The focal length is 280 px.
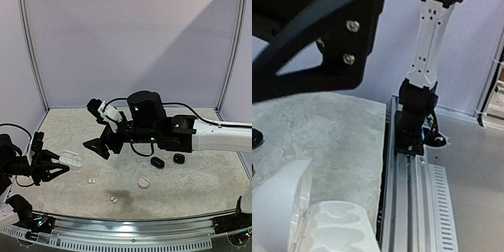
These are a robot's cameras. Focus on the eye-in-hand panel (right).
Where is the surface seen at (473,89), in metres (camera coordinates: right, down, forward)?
(0.307, -0.115, 0.876)

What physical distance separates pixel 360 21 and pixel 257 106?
24.07 inches

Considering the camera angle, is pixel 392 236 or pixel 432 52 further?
pixel 432 52

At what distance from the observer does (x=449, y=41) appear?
31.95 inches

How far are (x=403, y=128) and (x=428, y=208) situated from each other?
0.776ft

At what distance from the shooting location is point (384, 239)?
41.8cm

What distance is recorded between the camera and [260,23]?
0.185 m

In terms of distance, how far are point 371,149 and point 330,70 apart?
48.1 cm

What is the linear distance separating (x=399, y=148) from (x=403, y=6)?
41.7 centimetres

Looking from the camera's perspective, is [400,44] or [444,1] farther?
[400,44]

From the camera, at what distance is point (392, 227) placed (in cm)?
44.5

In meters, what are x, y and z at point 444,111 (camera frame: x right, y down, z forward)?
(0.211, -0.044, 0.895)

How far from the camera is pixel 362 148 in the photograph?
621 mm

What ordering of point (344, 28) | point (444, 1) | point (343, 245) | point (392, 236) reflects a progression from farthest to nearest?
point (444, 1) > point (392, 236) > point (344, 28) > point (343, 245)

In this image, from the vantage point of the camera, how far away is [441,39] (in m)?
0.536

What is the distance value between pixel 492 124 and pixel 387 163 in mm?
477

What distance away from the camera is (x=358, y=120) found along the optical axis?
28.68 inches

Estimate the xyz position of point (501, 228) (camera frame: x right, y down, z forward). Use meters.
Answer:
(0.242, 0.193, 0.493)

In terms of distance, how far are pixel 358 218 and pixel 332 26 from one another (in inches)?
3.46

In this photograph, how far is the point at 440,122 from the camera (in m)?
0.823

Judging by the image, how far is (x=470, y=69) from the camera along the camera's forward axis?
0.849 metres

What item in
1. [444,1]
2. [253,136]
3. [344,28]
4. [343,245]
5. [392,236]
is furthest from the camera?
[253,136]

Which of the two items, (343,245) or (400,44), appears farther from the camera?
(400,44)
